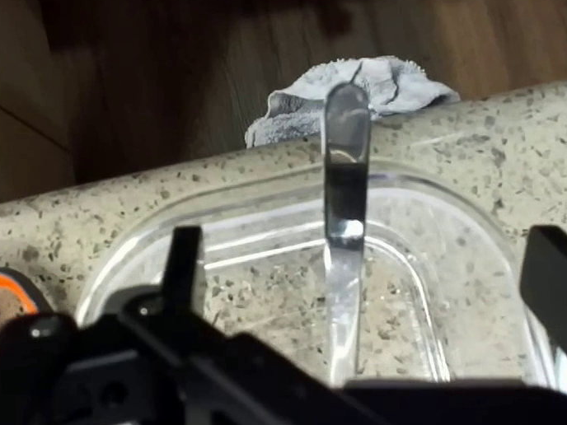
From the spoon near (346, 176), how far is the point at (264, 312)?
Close to 7.8 cm.
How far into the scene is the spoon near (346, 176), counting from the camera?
It's 16.1 cm away.
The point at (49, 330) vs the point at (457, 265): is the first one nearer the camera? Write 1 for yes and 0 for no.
1
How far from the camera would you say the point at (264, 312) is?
22.0 cm or so.
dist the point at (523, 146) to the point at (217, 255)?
approx 12.3 cm
